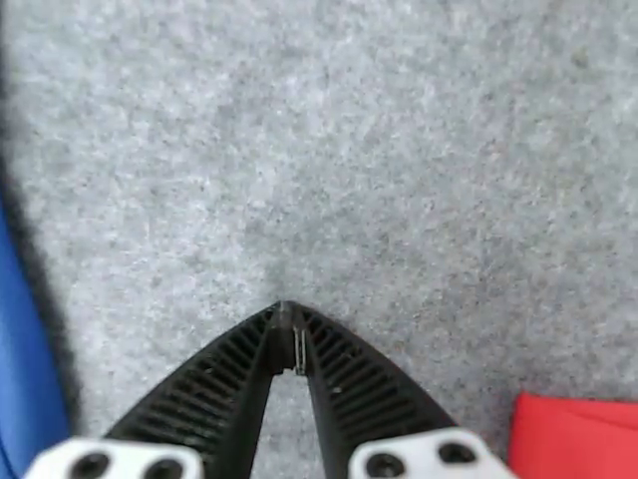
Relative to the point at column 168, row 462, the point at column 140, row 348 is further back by 4.9 centimetres.
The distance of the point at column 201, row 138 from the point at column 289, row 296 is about 4.6 centimetres.
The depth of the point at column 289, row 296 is 12.0 centimetres.
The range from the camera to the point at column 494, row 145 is 11.4 centimetres.
